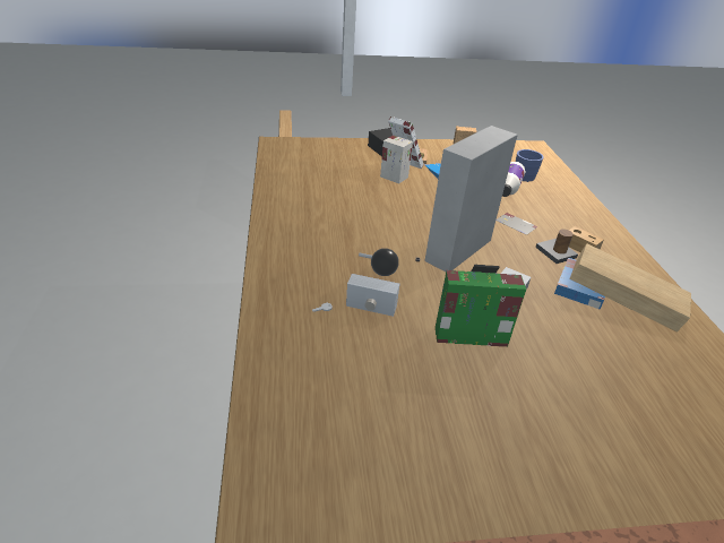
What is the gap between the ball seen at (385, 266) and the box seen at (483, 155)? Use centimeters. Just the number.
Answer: 7.4
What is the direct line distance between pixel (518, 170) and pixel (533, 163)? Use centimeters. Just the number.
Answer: 6.3
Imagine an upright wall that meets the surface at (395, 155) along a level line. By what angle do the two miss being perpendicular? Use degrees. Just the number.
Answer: 90
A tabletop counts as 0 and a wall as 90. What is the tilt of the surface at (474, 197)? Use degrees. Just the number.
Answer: 90
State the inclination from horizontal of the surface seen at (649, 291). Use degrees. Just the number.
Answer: 9
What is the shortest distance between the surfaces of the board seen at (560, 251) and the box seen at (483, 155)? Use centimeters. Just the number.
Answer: 10.0
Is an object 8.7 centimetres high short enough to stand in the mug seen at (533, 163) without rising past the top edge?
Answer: no
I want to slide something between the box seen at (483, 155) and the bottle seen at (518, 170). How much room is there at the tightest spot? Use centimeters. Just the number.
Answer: 18.4
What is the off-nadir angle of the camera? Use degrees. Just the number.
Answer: 53
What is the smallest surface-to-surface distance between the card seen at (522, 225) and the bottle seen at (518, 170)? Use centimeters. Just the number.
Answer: 5.7
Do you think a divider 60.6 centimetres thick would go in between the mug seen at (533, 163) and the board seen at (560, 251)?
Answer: no
